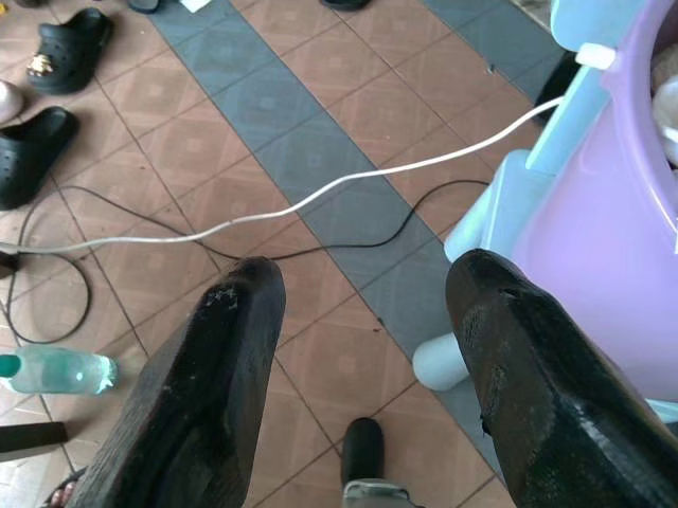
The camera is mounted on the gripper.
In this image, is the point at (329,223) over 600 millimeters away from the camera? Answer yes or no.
yes
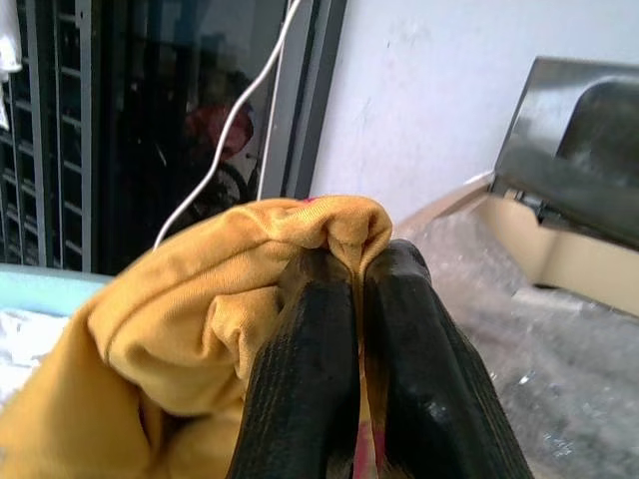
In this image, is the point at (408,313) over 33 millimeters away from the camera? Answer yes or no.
yes
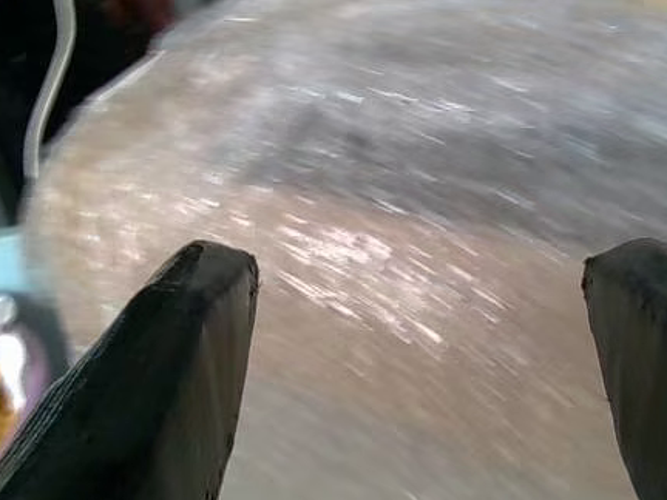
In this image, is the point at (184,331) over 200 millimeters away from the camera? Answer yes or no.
no
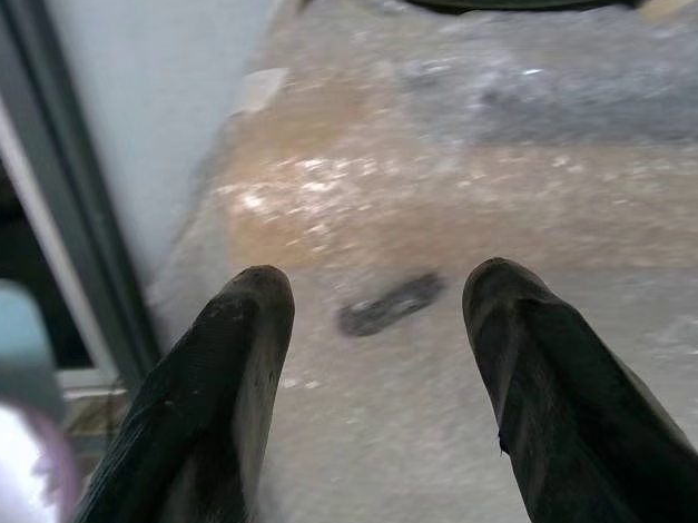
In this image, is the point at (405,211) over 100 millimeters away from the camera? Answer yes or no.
yes
